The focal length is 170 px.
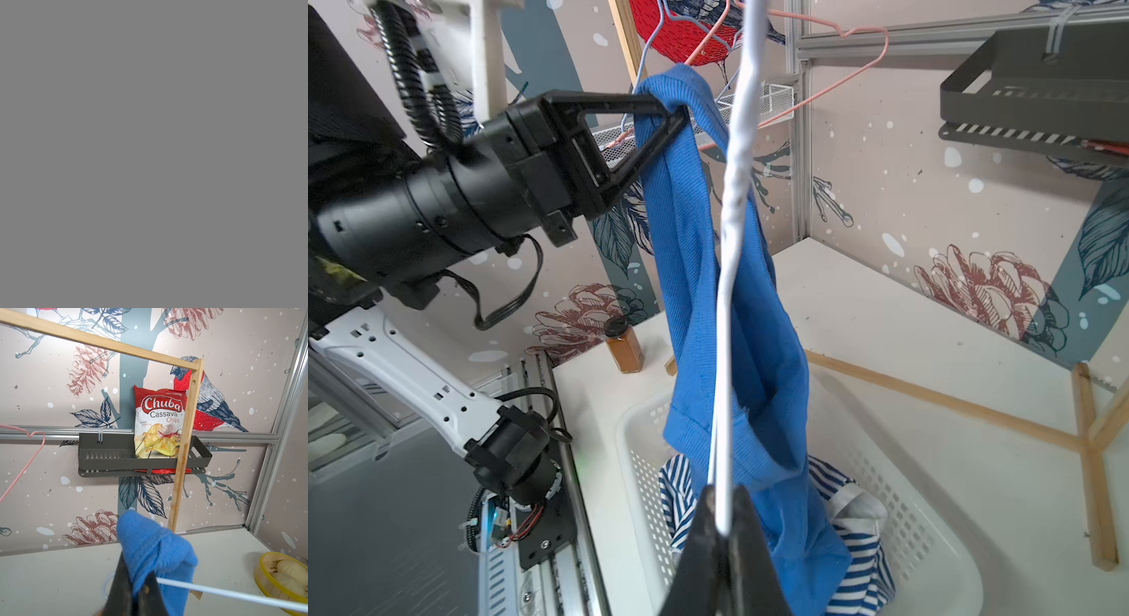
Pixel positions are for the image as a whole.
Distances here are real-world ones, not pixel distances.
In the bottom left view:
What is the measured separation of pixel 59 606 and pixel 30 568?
0.547 feet

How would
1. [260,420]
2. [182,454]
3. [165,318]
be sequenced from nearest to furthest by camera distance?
1. [182,454]
2. [165,318]
3. [260,420]

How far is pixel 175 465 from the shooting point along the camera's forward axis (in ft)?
1.69

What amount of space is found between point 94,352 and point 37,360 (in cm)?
16.8

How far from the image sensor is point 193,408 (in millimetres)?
439

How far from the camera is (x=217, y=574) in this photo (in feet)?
2.09

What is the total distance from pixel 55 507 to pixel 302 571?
33.00 inches

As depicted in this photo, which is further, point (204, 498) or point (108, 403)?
point (204, 498)

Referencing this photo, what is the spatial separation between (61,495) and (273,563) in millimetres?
782

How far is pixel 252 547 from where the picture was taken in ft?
2.58

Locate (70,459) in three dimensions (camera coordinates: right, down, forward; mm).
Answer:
(-299, -6, 578)

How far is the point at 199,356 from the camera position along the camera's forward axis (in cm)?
61.7

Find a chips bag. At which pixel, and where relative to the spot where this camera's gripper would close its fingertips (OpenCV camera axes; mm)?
(159, 420), offset (25, -171, 447)

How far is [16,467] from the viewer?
0.52 meters

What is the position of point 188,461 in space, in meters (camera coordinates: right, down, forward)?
(0.096, -0.002, 0.525)

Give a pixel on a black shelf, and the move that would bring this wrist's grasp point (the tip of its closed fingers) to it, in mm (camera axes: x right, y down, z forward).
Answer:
(105, 459), offset (-113, -54, 339)

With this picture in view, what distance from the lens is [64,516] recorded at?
626 millimetres

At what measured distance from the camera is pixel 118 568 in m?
0.08

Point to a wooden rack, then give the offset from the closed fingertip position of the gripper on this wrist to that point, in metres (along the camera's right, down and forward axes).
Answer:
(185, 446), offset (0.092, -0.087, 0.381)

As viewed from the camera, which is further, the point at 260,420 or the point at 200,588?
the point at 260,420
